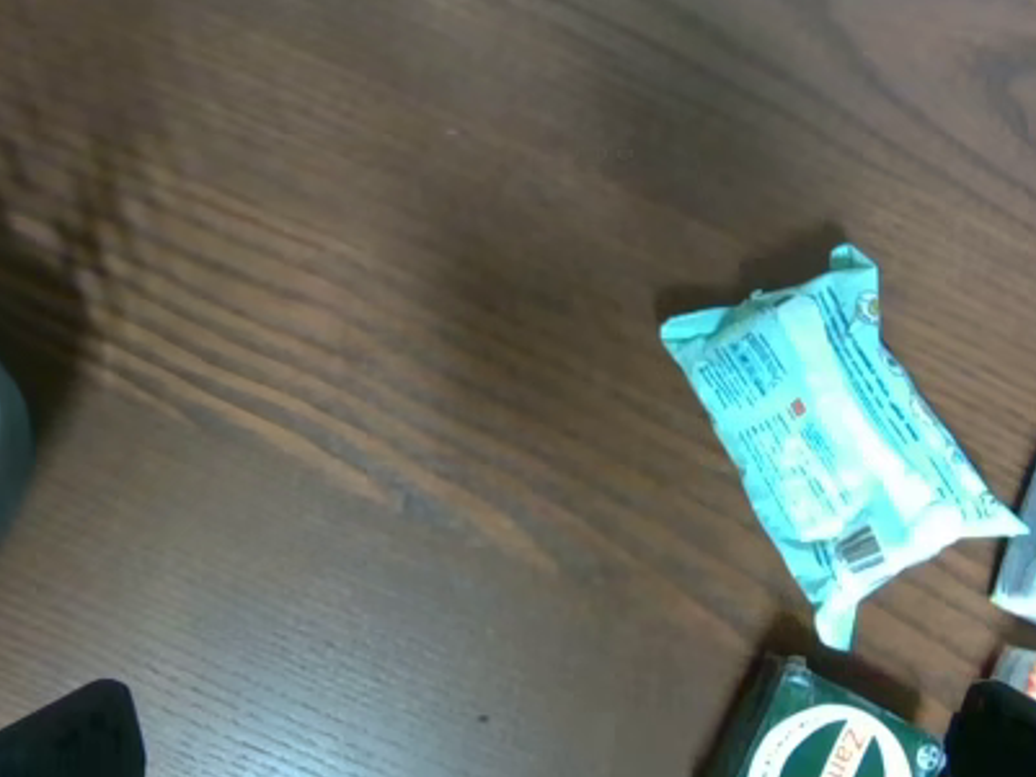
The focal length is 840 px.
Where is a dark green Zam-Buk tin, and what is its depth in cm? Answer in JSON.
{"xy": [822, 773], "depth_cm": 26.9}
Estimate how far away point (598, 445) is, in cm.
30.2
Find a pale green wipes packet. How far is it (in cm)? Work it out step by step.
Pixel: (869, 494)
Edges: (769, 293), (913, 565)
Span in the image = √((913 - 769)² + (565 - 293)²) = 308 px
Physical span ≈ 10.0 cm
Distance from the camera = focal length × physical span / span in the image = 840 × 10.0 / 308 = 27.3 cm
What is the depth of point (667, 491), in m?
0.30
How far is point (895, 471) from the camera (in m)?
0.27
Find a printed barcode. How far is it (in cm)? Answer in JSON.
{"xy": [856, 548], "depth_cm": 27.3}
